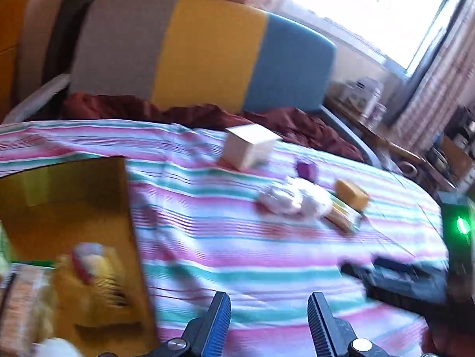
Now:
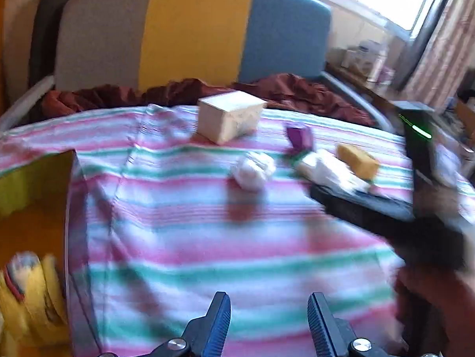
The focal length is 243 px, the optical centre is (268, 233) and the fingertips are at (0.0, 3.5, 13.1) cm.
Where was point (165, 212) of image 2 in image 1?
[204, 224]
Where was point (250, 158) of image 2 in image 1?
[281, 189]
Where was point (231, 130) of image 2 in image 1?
[251, 159]
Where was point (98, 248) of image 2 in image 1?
[147, 247]
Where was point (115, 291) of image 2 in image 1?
[167, 284]
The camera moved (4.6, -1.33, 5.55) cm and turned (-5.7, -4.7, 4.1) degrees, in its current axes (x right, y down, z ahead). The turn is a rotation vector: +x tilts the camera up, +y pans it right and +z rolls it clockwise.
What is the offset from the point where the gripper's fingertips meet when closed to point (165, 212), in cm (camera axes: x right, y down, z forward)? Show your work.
Same point in image 1: (204, 224)
Lens distortion: too large to triangulate
Estimated depth ~ 21.8 cm
Right of the camera ~ -9.8 cm
Down from the camera ~ -2.0 cm
Offset = (right, down, depth) - fingertips = (-9.8, -2.0, 21.8) - (0.0, 3.5, 13.1) = (-9.8, -5.5, 8.7) cm
Between the fingers? no
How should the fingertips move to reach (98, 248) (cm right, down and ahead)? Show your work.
Same point in image 1: (147, 247)
Lens distortion: too large to triangulate
Estimated depth ~ 17.4 cm
Right of the camera ~ -14.8 cm
Down from the camera ~ 1.3 cm
Offset = (right, down, depth) - fingertips = (-14.8, 1.3, 17.4) - (0.0, 3.5, 13.1) = (-14.8, -2.2, 4.3) cm
Between the fingers? no
